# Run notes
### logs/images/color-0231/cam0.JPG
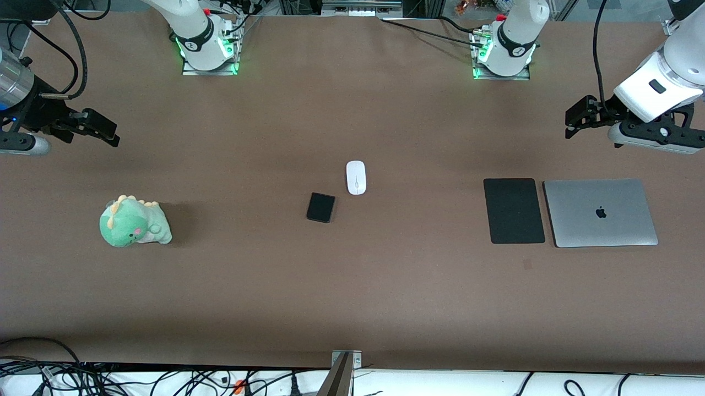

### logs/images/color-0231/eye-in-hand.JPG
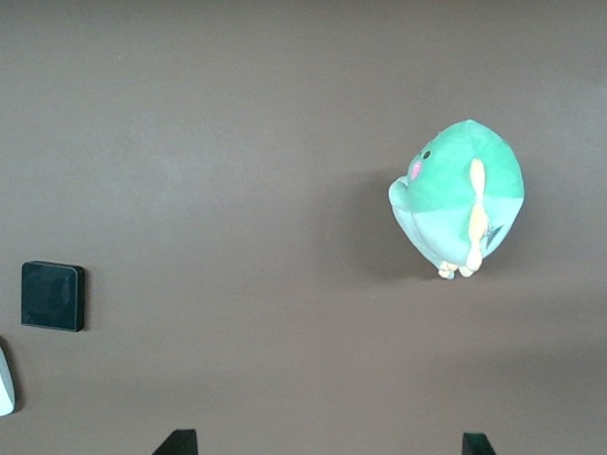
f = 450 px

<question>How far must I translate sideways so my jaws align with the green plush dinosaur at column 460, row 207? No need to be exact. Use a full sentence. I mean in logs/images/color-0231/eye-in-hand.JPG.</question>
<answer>With respect to the gripper tips, the lateral displacement of the green plush dinosaur at column 460, row 207 is 9cm right.</answer>
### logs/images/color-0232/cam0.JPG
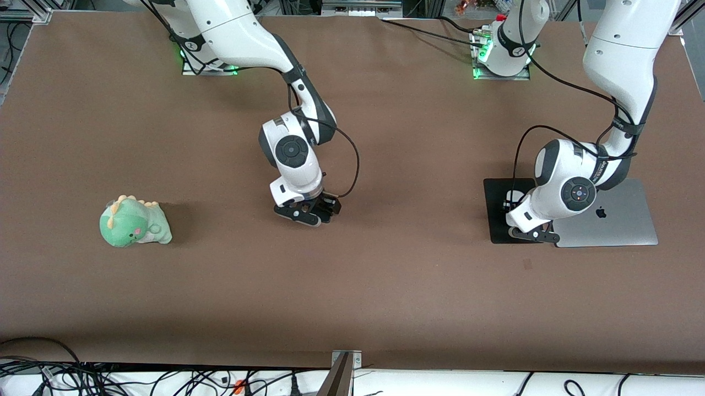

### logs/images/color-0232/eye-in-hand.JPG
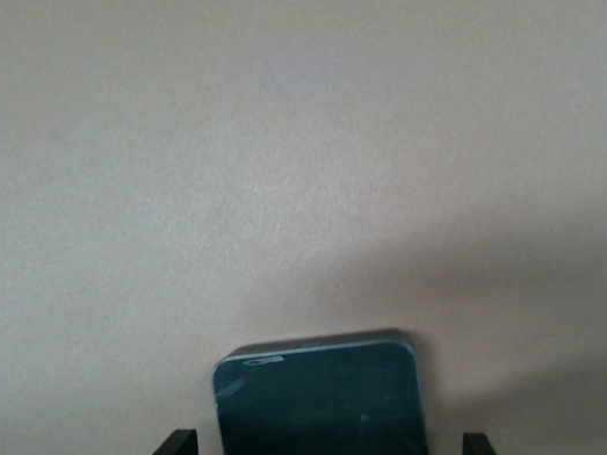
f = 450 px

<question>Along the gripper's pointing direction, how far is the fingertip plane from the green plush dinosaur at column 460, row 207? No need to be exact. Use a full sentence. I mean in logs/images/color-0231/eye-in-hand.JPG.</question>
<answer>The forward distance from the fingertips along the gripper's axis to the green plush dinosaur at column 460, row 207 is 23cm.</answer>
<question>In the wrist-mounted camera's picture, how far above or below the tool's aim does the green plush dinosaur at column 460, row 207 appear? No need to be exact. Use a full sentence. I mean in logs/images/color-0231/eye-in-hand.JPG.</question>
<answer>The vertical component of the green plush dinosaur at column 460, row 207's offset from the gripper axis, in the wrist image, is 10cm up.</answer>
